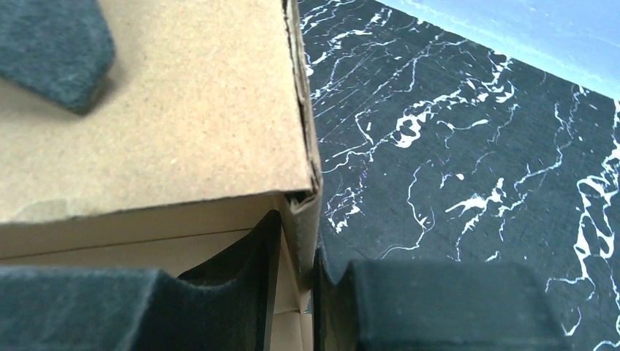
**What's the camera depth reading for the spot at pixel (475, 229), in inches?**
9.4 inches

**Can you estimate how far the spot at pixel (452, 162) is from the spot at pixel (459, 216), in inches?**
2.1 inches

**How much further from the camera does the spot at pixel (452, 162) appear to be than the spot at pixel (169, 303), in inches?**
9.3 inches

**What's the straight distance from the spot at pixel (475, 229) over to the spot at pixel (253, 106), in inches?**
9.0 inches

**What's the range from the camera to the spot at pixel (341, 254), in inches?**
3.6 inches

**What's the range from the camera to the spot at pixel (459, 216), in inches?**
9.7 inches

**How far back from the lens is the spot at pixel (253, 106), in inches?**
2.5 inches

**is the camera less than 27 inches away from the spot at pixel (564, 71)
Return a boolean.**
True

